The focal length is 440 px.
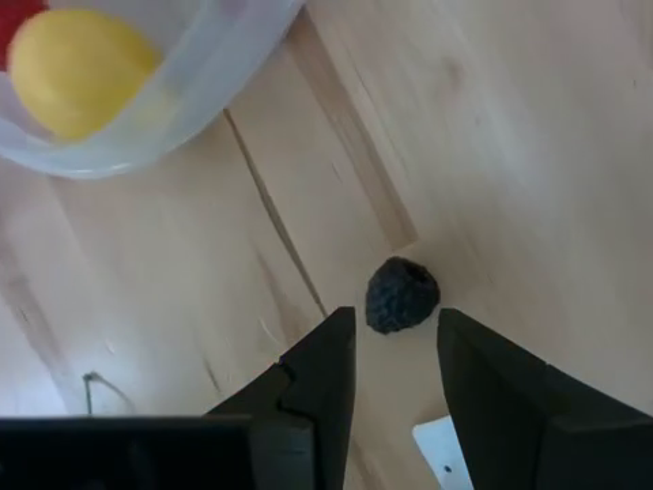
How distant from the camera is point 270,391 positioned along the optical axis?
0.216 ft

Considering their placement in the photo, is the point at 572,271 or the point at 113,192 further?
the point at 113,192

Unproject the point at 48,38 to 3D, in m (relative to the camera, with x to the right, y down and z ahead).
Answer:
(-0.088, -0.066, 0.146)

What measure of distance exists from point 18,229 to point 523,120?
10.13 inches

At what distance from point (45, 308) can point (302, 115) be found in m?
0.17

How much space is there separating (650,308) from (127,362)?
0.773ft

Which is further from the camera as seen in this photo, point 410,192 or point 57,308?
point 57,308

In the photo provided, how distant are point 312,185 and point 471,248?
0.239ft

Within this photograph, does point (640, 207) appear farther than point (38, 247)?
No

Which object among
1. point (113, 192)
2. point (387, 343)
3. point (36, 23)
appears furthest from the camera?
point (113, 192)

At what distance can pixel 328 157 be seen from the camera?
7.54 inches

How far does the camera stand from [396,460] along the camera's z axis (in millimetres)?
185

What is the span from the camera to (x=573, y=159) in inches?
6.39

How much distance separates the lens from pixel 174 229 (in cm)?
21.7

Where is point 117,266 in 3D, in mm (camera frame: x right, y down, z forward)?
(-104, 11, 227)

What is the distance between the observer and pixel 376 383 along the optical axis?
18.6 centimetres

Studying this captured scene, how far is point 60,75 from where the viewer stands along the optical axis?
0.482 ft

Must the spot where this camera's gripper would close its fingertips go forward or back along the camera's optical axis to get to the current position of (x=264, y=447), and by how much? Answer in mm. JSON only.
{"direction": "back", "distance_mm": 71}

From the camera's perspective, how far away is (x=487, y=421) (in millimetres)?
73

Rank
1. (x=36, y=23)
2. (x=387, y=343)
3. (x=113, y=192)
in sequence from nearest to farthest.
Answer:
(x=36, y=23), (x=387, y=343), (x=113, y=192)

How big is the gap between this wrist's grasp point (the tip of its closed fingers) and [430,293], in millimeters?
58

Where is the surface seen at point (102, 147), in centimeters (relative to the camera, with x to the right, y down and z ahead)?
(-7.9, -3.4, 16.1)

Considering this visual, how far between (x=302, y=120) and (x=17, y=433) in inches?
6.82

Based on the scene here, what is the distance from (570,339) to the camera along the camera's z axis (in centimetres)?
16.3

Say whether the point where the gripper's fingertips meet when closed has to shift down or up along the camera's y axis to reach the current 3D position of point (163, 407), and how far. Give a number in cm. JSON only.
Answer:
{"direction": "down", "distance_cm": 6.0}

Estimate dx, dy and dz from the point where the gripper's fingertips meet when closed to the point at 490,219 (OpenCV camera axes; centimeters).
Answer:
(4.8, -3.0, 6.4)

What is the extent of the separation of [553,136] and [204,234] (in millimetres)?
156
